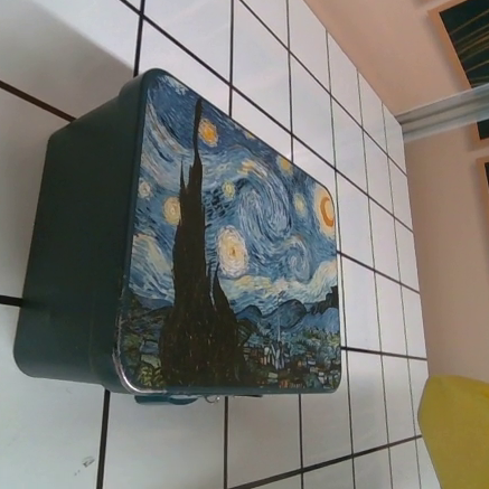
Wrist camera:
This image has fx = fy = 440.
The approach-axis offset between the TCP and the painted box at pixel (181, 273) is 8 cm.
